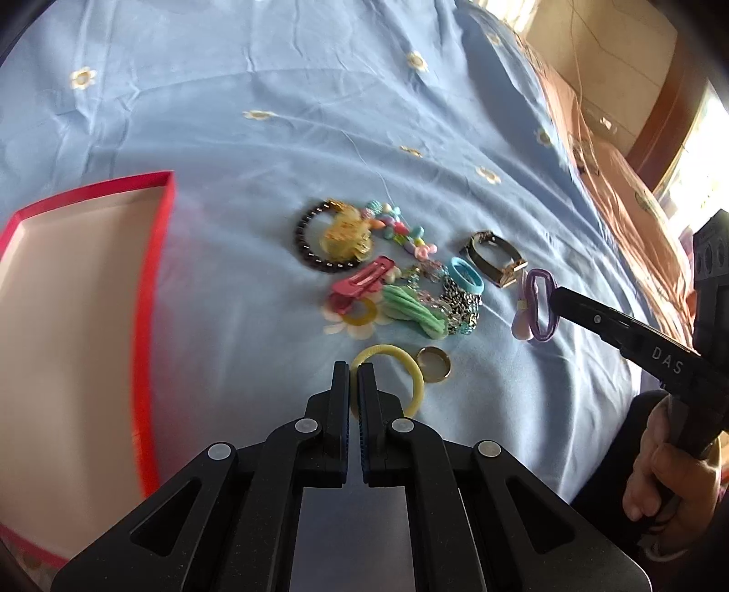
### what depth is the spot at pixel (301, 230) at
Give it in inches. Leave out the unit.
8.1

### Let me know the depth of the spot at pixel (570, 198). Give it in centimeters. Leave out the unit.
43.9

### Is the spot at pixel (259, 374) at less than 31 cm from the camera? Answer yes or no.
yes

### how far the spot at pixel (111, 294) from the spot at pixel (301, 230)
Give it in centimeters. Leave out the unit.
15.1

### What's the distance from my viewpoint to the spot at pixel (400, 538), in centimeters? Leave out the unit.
9.4

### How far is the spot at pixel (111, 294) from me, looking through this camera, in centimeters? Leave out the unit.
14.0

